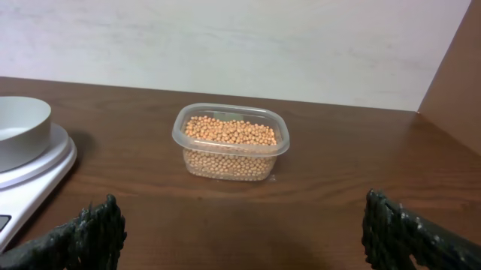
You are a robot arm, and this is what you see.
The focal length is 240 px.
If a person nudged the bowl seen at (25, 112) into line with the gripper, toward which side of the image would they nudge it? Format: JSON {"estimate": "right"}
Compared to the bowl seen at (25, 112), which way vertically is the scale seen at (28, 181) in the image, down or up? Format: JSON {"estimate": "down"}
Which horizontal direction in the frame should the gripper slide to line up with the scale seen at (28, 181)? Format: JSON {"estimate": "left"}
